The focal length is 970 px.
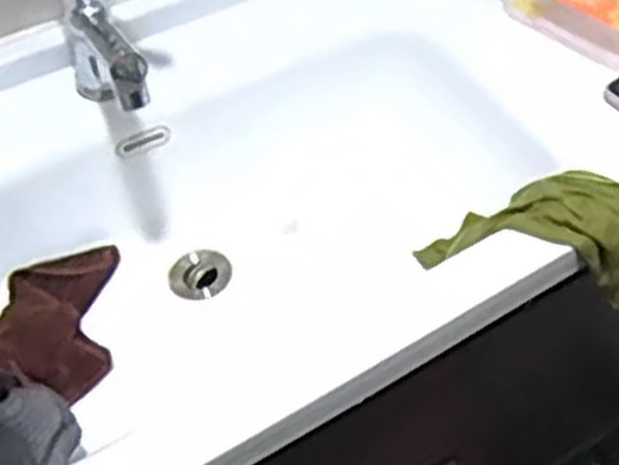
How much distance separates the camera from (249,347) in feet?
3.354

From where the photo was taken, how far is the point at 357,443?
1.177m

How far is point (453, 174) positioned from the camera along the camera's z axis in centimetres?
100.2

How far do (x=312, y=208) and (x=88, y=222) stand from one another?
0.758 feet

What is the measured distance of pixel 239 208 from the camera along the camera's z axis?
1.037 metres

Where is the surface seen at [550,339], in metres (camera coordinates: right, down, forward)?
(0.310, 0.137, 1.228)

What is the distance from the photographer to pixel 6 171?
101.8 centimetres

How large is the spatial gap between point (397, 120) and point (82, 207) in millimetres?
338

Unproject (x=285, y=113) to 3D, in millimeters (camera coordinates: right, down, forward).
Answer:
(-24, -126, 1024)

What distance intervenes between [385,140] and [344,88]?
7.0 centimetres

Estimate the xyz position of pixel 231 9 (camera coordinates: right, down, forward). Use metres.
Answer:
(-0.086, -0.250, 1.083)

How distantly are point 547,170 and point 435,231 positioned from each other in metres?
0.139

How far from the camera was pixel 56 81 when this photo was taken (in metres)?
1.039

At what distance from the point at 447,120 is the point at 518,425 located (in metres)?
0.458

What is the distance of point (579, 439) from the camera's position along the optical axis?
126.2cm

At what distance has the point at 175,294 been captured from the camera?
1039 mm

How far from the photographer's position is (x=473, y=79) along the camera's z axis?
1007 mm

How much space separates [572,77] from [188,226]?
17.10 inches
